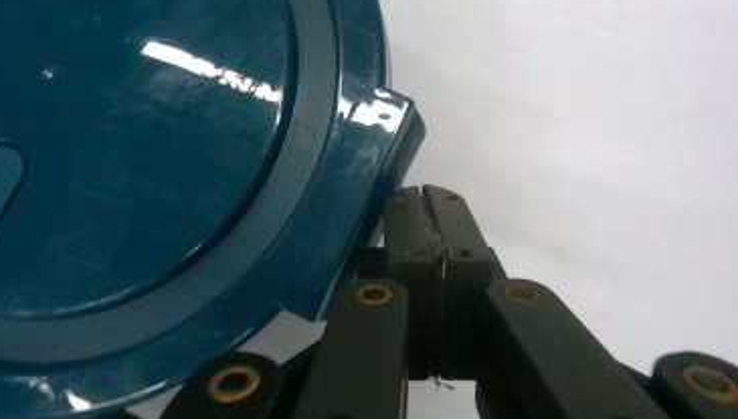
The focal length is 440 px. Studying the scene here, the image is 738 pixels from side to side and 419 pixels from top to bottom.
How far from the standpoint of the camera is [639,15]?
0.176m

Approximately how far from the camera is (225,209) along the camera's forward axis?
0.303 ft

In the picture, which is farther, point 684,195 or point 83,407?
point 684,195

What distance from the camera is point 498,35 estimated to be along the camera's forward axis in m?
0.181

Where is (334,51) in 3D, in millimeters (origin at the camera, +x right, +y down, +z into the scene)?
(-7, -34, 95)

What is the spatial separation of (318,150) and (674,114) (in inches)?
6.11

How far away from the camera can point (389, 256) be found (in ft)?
0.259

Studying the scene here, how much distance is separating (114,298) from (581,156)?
162mm

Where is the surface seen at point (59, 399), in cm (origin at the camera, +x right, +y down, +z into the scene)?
(-6.2, 3.8, 9.1)

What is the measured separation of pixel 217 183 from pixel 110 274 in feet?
0.096

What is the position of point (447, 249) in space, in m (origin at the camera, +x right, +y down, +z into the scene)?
(0.015, 0.007, 0.081)

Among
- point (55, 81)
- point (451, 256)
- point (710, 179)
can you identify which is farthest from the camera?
point (710, 179)

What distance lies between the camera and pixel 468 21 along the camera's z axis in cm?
18.3

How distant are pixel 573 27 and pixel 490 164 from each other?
0.227 feet

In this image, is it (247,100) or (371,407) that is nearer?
(371,407)

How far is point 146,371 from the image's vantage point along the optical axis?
0.295ft

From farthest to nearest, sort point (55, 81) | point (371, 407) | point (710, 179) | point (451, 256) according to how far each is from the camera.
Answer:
point (710, 179) > point (55, 81) > point (451, 256) > point (371, 407)

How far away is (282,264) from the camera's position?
0.090 meters

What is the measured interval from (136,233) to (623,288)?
0.162 metres

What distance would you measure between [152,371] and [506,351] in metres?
0.070

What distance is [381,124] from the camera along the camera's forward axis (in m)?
0.091

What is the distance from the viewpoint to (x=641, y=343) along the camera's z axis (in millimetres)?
159

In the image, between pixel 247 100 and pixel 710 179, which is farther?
pixel 710 179
